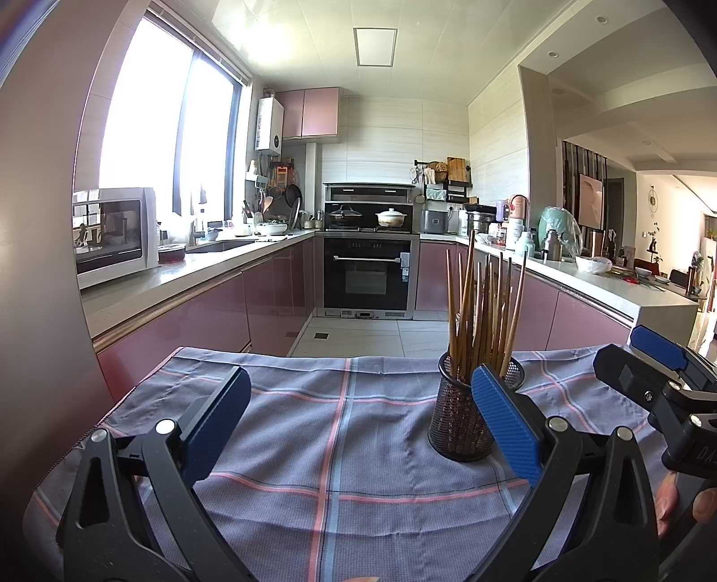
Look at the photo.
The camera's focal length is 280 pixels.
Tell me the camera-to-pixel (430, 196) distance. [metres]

2.72 m

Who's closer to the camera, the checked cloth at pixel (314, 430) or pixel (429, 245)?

the checked cloth at pixel (314, 430)

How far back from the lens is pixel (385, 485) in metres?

0.21 m

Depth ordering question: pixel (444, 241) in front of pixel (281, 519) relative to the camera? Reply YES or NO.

NO

